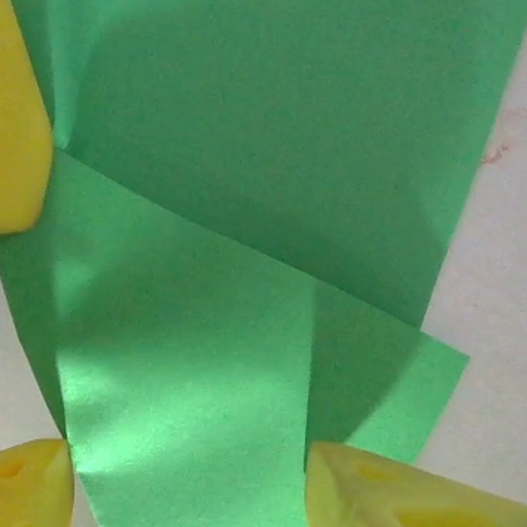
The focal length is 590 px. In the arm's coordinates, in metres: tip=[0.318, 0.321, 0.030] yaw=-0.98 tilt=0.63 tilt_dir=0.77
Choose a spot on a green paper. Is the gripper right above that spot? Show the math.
Green paper: pixel (180, 341)
Spot straight below the gripper: (200, 454)
Gap right in the picture ≈ -0.003 m
Gap up in the picture ≈ 0.020 m
Picture right, in the arm's axes = (cos(yaw), sin(yaw)) = (cos(-0.98), sin(-0.98)) = (0.557, -0.830)
Picture up, in the arm's axes = (-sin(yaw), cos(yaw)) = (0.830, 0.557)
Move = gap right × picture right + gap up × picture up = -0.003 × (0.557, -0.830) + 0.020 × (0.830, 0.557) = (0.015, 0.014) m
Goal = tip + move = (0.318, 0.321) + (0.015, 0.014) = (0.333, 0.335) m
Distance to move = √(0.015² + 0.014²) = 0.021 m
Lined up (within 0.02 m)? 0.021 ≥ 0.02, so no
